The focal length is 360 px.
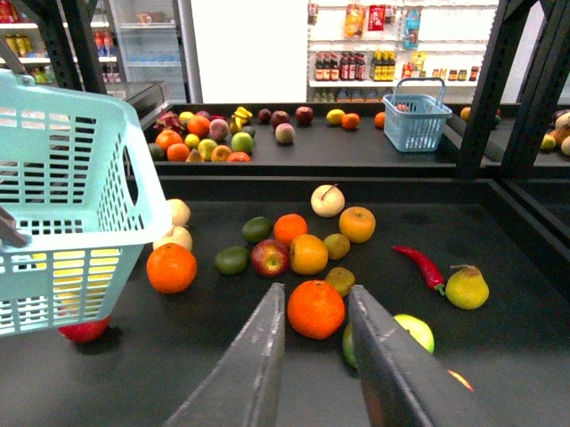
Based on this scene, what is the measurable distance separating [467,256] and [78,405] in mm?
790

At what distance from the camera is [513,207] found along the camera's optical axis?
85.7 centimetres

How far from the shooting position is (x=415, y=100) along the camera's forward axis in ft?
5.07

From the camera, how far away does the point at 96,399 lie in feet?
1.72

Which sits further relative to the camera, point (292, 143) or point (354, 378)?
point (292, 143)

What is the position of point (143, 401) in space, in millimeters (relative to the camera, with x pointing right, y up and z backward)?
(-209, -272, -520)

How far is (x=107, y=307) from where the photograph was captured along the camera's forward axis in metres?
0.44

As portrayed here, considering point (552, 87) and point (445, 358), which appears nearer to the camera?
point (445, 358)

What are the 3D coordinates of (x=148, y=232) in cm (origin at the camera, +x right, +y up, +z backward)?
(-13.3, -1.4, -34.4)

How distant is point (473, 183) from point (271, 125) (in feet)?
3.27

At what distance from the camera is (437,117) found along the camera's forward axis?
1323 mm

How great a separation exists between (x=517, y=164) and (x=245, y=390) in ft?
3.85

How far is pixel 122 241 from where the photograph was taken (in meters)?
0.33

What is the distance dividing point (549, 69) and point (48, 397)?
122.6 cm

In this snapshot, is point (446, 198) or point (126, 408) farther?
point (446, 198)

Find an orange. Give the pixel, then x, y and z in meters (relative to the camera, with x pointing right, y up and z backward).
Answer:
(316, 322), at (0.051, -0.169, -0.573)

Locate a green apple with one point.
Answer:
(414, 331)

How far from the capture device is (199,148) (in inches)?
53.76

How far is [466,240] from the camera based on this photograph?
0.85 m
